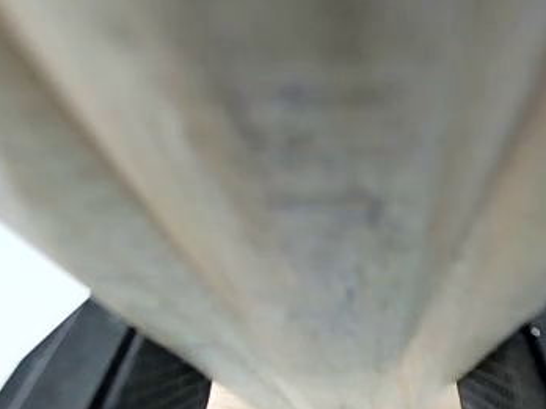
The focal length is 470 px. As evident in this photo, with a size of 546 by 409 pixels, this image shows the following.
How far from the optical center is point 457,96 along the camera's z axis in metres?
0.034

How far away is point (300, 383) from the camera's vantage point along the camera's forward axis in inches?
2.81

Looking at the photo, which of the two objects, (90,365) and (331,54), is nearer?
(331,54)

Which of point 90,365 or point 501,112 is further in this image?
point 90,365

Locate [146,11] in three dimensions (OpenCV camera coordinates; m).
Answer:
(-0.008, -0.013, 0.033)

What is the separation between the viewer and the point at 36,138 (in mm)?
42

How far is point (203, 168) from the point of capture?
1.64 inches

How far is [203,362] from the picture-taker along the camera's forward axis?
0.072m

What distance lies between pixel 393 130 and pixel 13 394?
58 millimetres

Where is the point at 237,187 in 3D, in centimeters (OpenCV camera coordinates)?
(-0.3, -0.2, 4.3)

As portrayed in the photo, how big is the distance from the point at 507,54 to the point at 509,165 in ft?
0.035

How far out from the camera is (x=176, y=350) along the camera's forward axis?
70 mm

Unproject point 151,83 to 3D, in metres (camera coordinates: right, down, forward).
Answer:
(-0.009, -0.009, 0.037)

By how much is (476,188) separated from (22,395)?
0.194 feet

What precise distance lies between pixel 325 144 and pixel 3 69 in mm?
24

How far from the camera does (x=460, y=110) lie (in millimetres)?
35

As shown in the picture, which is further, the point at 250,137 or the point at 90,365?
the point at 90,365

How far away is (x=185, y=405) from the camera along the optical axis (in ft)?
0.251

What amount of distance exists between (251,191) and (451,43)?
2.1 centimetres

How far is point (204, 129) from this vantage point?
0.127 ft
